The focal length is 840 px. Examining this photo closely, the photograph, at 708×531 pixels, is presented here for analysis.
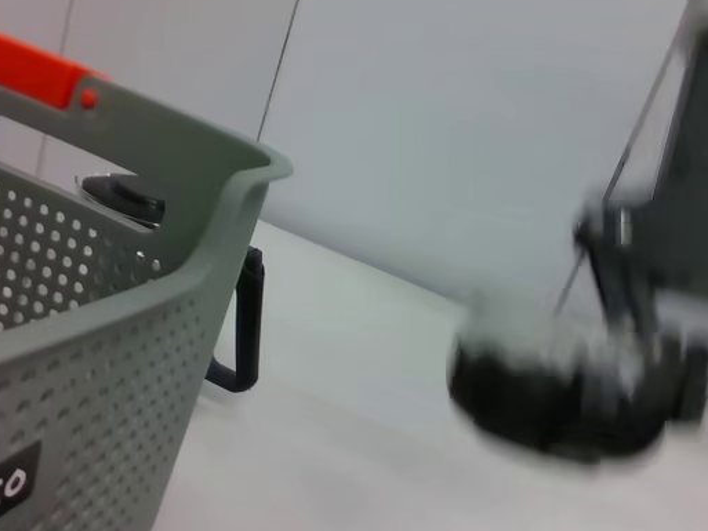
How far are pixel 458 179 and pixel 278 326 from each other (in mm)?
289

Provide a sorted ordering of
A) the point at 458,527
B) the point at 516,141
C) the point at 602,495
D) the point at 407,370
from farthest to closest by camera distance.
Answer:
the point at 516,141 → the point at 407,370 → the point at 602,495 → the point at 458,527

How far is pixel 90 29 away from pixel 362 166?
348 mm

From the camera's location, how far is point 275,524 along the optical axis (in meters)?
0.442

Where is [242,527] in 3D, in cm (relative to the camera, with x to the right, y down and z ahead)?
(-5.7, 13.4, 43.1)

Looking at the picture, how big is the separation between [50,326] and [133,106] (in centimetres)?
19.4

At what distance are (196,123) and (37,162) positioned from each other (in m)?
0.286

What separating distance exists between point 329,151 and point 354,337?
0.268 m

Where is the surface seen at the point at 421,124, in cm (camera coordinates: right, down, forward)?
(7.0, -14.6, 87.4)

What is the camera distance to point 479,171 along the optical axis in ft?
2.844

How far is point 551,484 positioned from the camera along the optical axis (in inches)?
23.21

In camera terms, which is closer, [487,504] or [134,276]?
[134,276]

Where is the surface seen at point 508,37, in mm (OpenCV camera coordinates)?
(151, -223, 830)

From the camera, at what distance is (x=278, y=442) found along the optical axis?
0.519 metres

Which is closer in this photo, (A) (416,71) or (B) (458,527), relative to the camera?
(B) (458,527)

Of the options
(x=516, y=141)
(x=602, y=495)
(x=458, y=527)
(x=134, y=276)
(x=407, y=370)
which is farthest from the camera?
(x=516, y=141)

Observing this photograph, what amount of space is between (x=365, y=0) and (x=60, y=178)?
376 mm

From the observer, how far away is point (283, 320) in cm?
70.1

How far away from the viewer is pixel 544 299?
877mm

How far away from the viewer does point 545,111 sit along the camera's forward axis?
835mm

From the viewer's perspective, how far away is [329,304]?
77.5cm

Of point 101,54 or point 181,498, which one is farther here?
point 101,54

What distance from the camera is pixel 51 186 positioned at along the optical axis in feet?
1.396
